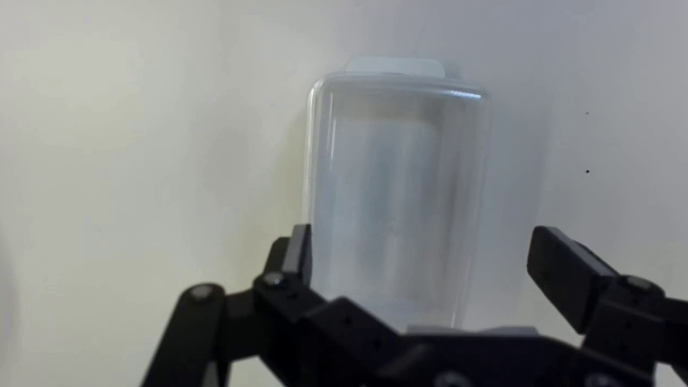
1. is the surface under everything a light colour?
yes, it's a pale, whitish surface.
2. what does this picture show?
a clear plastic container sits on a pale surface, with a black gripper's open jaws in the lower part of the view.
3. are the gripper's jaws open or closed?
they're open, with a wide gap between them.
4. what is distance of the point at (396,66) to the camera
Measure in centimetres.
Approx. 24.9 cm
